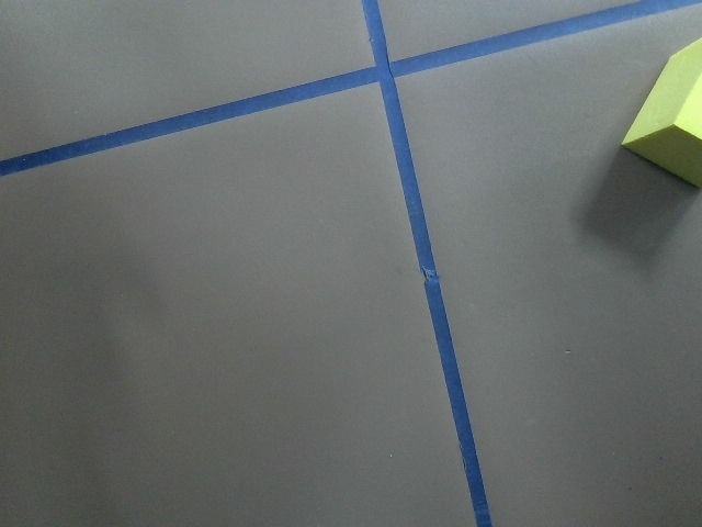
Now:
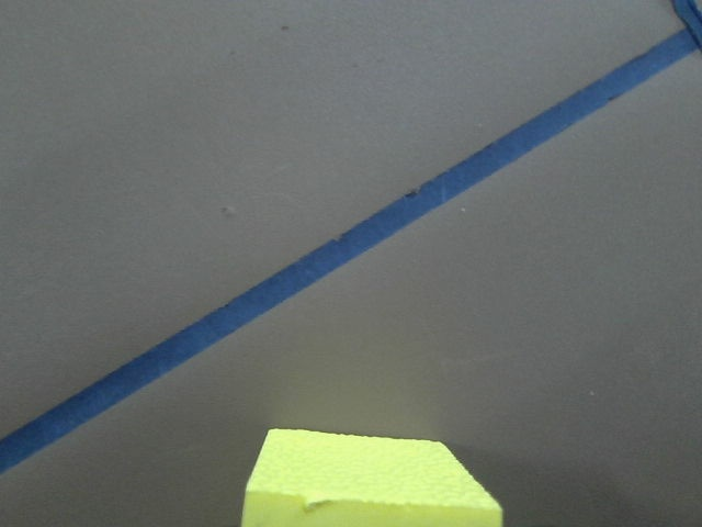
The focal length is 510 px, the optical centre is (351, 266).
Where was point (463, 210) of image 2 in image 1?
out of view
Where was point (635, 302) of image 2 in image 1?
out of view
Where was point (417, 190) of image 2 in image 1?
out of view
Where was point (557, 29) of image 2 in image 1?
out of view
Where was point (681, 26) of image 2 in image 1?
out of view
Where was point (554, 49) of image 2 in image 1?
out of view
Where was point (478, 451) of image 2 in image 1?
out of view
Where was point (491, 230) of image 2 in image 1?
out of view
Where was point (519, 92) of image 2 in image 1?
out of view
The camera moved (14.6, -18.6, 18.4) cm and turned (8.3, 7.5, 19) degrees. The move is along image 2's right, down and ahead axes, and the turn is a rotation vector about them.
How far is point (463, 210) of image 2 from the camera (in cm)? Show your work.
Match in image 1: out of view, so can't triangulate
Depth ≈ 18.7 cm
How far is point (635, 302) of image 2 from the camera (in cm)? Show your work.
Match in image 1: out of view, so can't triangulate
Depth ≈ 19.0 cm
